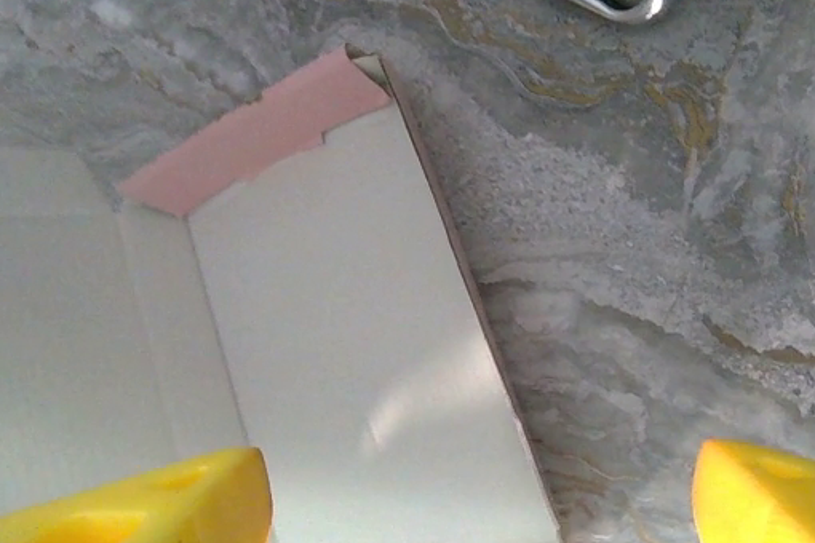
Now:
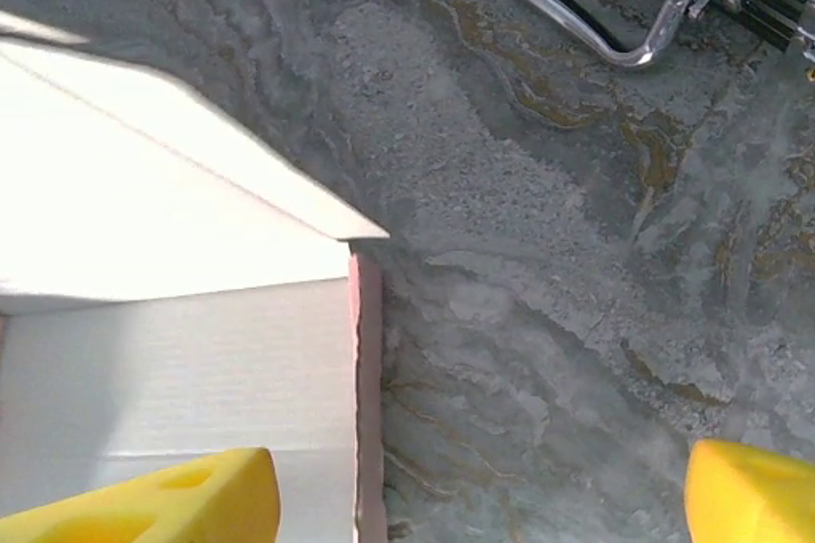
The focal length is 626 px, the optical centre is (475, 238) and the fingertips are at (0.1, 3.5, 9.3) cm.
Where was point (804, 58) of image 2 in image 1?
out of view
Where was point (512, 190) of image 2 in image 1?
[547, 187]
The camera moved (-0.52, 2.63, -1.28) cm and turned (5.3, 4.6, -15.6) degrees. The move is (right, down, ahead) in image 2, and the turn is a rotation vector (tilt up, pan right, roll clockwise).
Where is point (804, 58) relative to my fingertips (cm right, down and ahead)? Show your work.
Same point in image 1: out of view, so can't triangulate
Depth ≈ 19.2 cm
Right of the camera = (x - centre x) · depth / focal length = (804 - 475) · 19.2 / 626 = 10.1 cm
Down from the camera = (y - centre y) · depth / focal length = (58 - 238) · 19.2 / 626 = -5.5 cm
Offset = (right, down, depth) - fingertips = (10.1, -5.5, 19.2) - (0.1, 3.5, 9.3) = (10.0, -9.0, 9.9) cm
Between the fingers? no
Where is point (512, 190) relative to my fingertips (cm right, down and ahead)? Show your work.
Same point in image 1: (547, 187)
Lens distortion: small
Without the rotation = (547, 187) rotated by (-5.3, -4.6, 15.6) degrees = (500, 259)
Parallax in y = 259 - 190 = 69 px
Pixels from centre = 259 - 238 = 21 px
Depth = (focal length · move down - pixels from centre · move ahead) / parallax = (626 · 2.63 - 21 · (-1.28)) / 69 = (1646.38 - (-26.88)) / 69 = 1673.26 / 69 = 24.3 cm
Right of the camera = (x - centre x) · depth / focal length = (512 - 475) · 24.3 / 626 = 1.4 cm
Down from the camera = (y - centre y) · depth / focal length = (190 - 238) · 24.3 / 626 = -1.9 cm
Offset = (right, down, depth) - fingertips = (1.4, -1.9, 24.3) - (0.1, 3.5, 9.3) = (1.3, -5.4, 15.0) cm
Between the fingers? no
